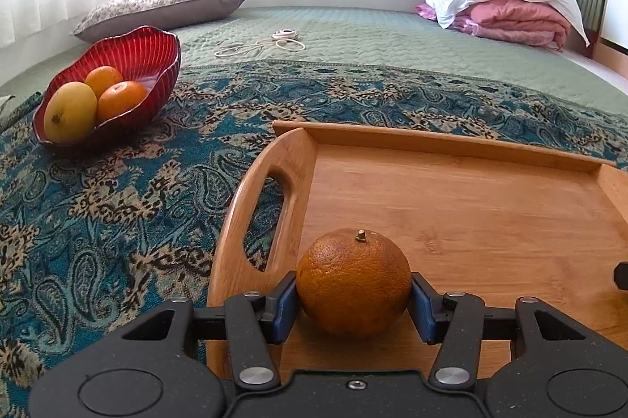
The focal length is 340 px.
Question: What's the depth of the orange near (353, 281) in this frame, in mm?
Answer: 121

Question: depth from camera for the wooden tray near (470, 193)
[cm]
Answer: 26.0

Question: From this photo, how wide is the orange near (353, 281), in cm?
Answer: 4.6

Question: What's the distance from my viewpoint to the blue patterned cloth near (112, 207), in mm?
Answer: 218

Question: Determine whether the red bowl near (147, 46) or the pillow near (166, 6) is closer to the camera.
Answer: red bowl

